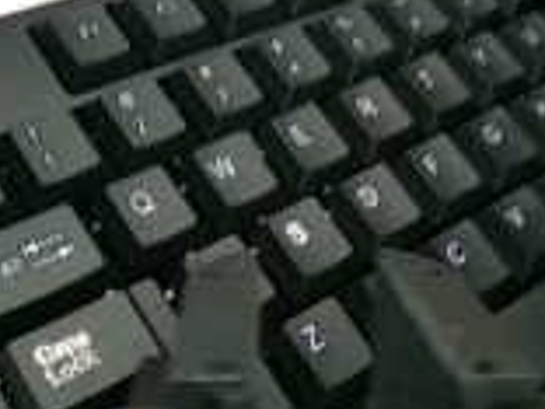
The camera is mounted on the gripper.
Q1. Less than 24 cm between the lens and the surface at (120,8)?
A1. yes

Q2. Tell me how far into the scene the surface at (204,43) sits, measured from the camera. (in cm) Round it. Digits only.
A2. 17

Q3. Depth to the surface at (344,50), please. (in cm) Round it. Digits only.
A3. 17

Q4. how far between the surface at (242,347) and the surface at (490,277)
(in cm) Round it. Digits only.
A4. 9

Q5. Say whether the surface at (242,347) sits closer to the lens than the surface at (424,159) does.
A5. yes

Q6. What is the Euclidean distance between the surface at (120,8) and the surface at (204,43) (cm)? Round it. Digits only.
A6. 2

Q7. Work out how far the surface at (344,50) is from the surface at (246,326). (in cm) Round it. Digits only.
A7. 10

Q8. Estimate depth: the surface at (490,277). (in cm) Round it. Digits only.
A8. 15

